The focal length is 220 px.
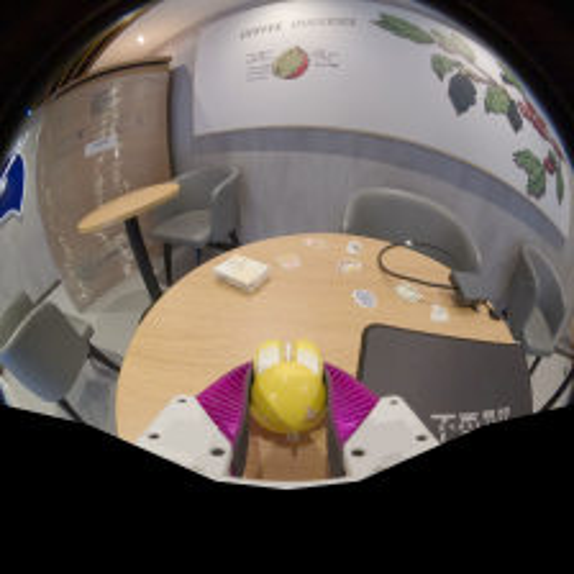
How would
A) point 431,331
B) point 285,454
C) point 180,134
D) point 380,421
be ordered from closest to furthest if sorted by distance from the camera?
point 380,421 < point 285,454 < point 431,331 < point 180,134

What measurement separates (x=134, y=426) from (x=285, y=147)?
4.691 feet

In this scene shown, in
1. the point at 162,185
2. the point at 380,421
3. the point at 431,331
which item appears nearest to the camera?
the point at 380,421

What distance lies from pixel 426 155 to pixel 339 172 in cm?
52.7

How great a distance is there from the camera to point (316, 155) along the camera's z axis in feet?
3.721

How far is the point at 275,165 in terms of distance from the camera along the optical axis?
1281 millimetres

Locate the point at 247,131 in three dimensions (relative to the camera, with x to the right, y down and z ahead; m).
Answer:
(-0.262, -1.006, 1.193)

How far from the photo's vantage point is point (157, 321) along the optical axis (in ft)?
0.820

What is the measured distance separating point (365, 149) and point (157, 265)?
1.890m

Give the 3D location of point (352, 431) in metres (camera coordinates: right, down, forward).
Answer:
(0.028, 0.064, 0.080)

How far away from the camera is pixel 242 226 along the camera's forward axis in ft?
5.588

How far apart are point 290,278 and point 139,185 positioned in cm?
181.5

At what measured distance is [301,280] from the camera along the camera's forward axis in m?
0.319

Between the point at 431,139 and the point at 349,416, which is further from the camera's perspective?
the point at 431,139

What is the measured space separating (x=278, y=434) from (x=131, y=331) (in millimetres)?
1520

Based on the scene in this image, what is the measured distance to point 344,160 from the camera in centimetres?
108.5

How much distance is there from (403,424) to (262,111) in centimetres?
150.4

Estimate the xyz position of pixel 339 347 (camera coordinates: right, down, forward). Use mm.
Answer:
(55, 65, 228)

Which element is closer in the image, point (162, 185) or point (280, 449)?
point (280, 449)

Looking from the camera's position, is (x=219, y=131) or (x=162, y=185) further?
(x=219, y=131)

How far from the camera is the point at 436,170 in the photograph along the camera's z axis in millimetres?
866

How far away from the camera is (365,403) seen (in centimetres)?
10.1

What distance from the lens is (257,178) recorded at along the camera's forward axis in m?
1.392
